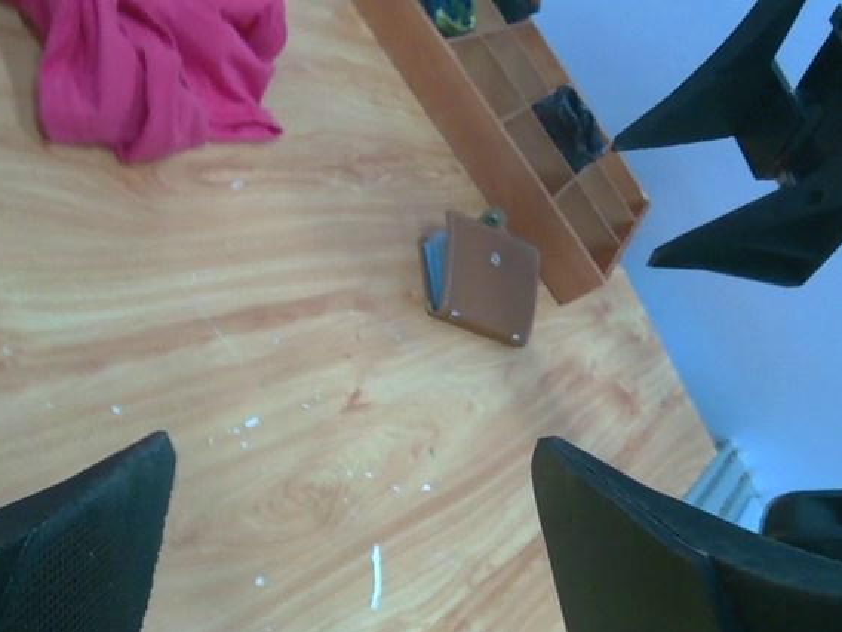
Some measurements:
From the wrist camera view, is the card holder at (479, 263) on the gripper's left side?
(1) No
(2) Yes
1
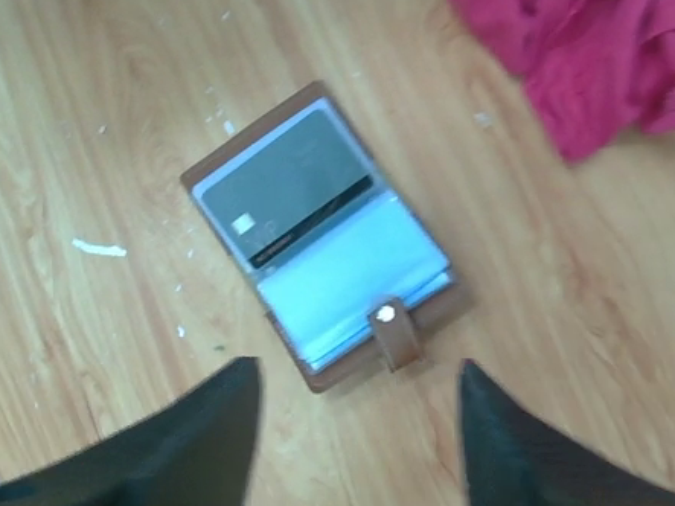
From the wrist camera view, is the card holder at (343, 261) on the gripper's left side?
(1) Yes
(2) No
1
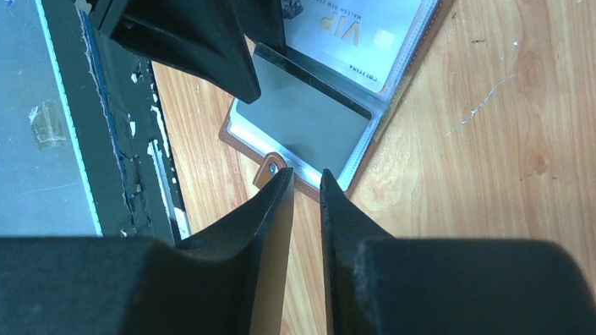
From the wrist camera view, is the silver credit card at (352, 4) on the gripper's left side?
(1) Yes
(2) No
2
